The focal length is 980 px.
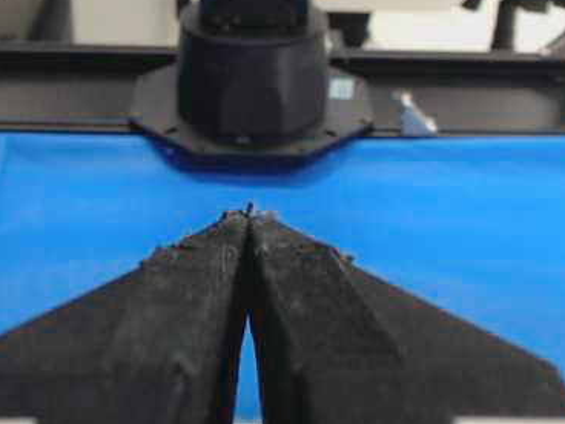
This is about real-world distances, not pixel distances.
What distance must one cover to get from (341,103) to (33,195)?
0.889 feet

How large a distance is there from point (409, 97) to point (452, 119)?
0.141 ft

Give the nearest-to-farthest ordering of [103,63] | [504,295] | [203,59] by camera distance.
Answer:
[504,295] < [203,59] < [103,63]

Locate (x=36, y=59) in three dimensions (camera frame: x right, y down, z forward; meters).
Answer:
(-0.237, -0.147, 0.926)

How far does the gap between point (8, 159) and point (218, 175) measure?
0.566 feet

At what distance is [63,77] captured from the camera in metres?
0.918

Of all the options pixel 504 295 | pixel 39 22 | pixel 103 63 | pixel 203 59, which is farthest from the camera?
pixel 39 22

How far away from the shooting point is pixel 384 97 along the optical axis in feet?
2.917

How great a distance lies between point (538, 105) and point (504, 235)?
233mm

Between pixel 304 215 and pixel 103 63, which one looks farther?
pixel 103 63

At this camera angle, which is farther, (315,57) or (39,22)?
(39,22)

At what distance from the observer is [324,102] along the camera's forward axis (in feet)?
2.667

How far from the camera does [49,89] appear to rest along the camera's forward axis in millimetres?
894

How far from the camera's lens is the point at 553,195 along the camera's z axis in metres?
0.749

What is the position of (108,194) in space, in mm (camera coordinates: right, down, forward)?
(-133, -13, 739)

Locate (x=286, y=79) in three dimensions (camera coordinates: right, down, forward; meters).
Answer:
(0.003, -0.103, 0.759)

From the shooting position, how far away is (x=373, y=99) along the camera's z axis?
88.5 cm

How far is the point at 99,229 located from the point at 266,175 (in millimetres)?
144

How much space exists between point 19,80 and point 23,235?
0.884 ft

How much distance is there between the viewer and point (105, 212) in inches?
28.27

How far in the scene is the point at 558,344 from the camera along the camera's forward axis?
1.987 feet

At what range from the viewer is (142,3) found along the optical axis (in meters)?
1.494

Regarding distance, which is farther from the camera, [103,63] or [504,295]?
[103,63]
